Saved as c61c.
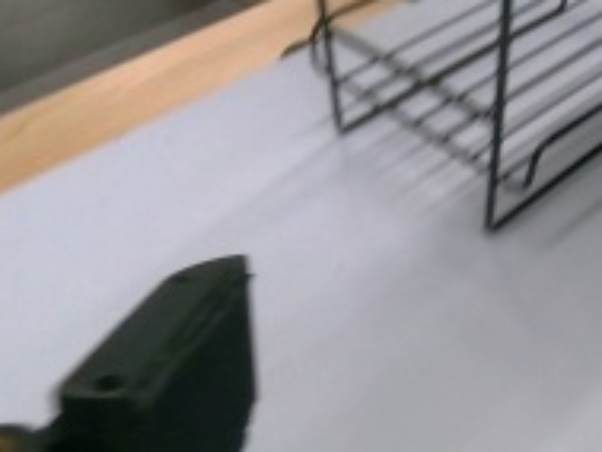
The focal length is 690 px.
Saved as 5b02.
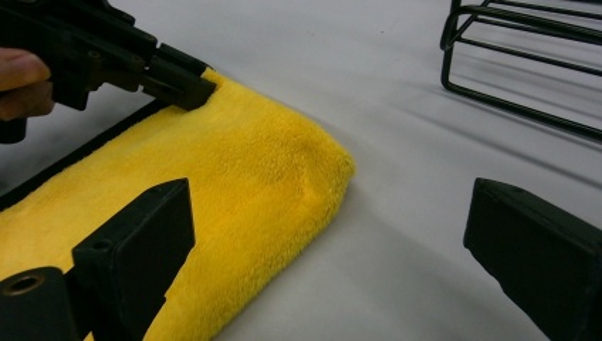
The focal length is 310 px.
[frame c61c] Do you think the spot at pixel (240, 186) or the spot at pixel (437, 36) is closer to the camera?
The spot at pixel (240, 186)
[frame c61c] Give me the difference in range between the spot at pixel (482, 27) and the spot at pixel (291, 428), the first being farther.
18.4 cm
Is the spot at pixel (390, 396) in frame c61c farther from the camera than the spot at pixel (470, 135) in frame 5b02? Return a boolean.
True
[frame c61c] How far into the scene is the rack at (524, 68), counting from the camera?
40.4 cm
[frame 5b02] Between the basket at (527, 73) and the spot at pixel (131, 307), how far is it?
21.4 cm
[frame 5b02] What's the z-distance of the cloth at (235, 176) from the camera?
16.2 cm
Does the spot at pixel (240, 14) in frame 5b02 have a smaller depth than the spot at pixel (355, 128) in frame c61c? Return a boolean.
True
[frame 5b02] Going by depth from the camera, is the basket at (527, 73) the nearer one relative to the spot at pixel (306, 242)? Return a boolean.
False
